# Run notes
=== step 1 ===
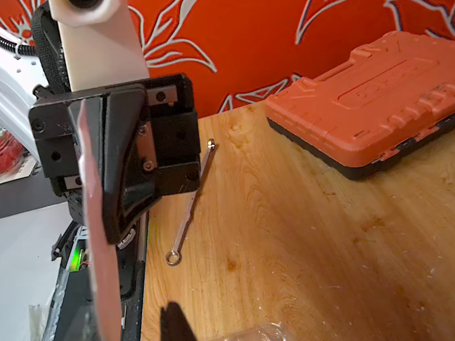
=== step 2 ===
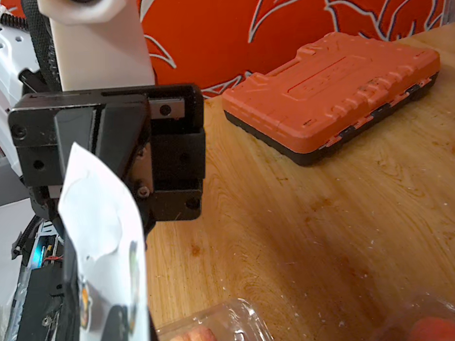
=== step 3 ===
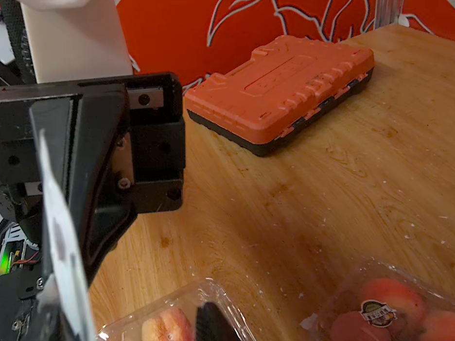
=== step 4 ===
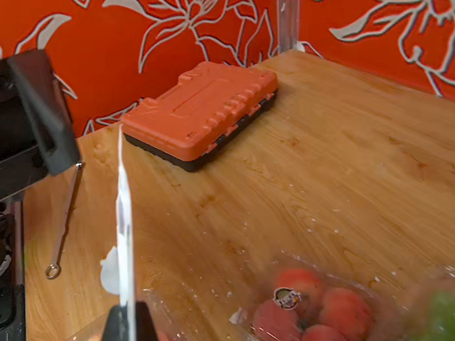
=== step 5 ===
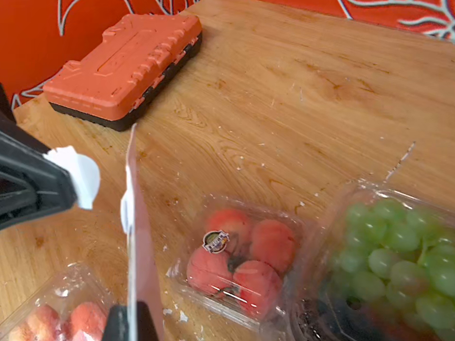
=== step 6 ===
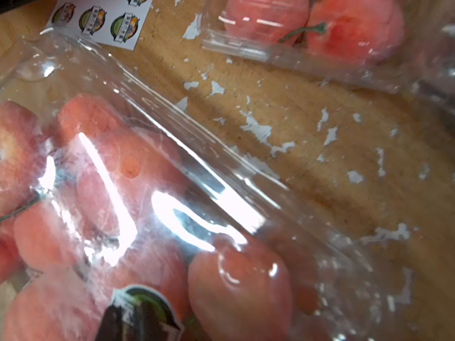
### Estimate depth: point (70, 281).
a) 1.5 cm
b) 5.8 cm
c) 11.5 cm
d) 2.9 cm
c

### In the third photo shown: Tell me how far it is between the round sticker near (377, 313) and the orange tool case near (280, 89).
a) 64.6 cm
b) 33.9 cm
b

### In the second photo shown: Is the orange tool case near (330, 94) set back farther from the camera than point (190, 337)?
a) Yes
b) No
a

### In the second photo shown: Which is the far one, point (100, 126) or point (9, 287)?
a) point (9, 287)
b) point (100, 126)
a

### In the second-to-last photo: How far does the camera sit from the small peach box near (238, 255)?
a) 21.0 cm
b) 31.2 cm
b

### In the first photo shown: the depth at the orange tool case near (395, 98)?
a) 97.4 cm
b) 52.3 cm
b

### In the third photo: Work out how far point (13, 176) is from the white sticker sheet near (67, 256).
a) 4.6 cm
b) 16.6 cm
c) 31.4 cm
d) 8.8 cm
d

